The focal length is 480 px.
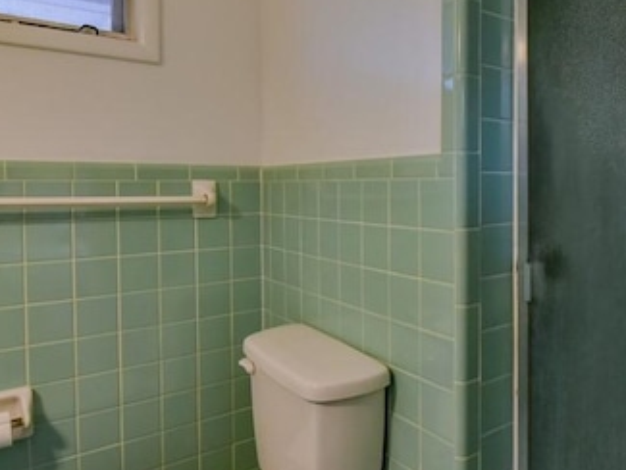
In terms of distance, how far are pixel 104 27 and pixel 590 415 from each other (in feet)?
5.42

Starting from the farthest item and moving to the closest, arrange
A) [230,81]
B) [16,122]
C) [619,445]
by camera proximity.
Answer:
1. [230,81]
2. [16,122]
3. [619,445]

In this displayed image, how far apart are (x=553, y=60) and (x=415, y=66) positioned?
0.30 meters

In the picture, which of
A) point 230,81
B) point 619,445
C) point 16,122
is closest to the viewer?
point 619,445

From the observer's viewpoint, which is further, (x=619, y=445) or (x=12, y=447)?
(x=12, y=447)

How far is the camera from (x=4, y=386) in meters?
1.39

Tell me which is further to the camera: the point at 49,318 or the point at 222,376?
the point at 222,376

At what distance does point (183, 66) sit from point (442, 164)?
95 centimetres

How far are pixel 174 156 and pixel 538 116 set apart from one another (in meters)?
1.08

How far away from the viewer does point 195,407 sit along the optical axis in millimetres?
1644

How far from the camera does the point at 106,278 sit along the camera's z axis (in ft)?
4.84

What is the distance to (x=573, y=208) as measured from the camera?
95 centimetres

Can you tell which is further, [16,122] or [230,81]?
[230,81]

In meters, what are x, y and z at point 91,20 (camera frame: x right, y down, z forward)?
(-0.66, -0.65, 1.47)

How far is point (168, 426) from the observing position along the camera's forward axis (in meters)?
1.61

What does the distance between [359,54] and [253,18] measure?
59 cm

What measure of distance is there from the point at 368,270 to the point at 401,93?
17.8 inches

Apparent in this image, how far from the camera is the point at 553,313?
1.02 m

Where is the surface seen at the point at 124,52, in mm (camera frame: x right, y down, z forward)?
(-544, -542, 1429)

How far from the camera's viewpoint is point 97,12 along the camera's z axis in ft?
4.84

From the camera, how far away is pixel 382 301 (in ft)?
3.90

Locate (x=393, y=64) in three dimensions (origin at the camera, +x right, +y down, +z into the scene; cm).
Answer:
(20, -41, 111)

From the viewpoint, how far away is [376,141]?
3.87 feet
